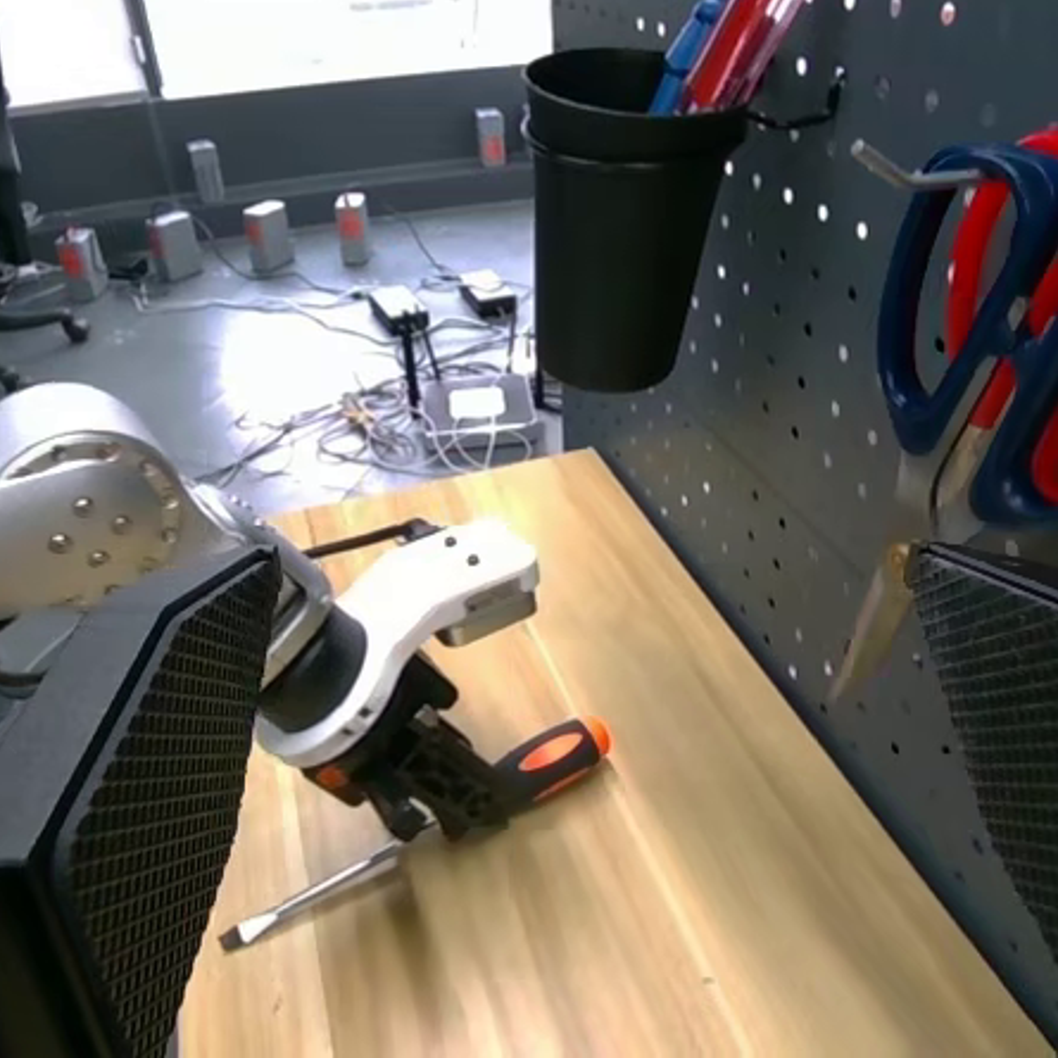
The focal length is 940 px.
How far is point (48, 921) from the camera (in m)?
0.059
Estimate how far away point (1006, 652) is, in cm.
8.7
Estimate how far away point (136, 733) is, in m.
0.069
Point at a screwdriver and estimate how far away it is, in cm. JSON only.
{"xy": [562, 754], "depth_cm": 41.6}
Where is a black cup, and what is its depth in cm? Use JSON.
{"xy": [624, 177], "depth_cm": 34.3}
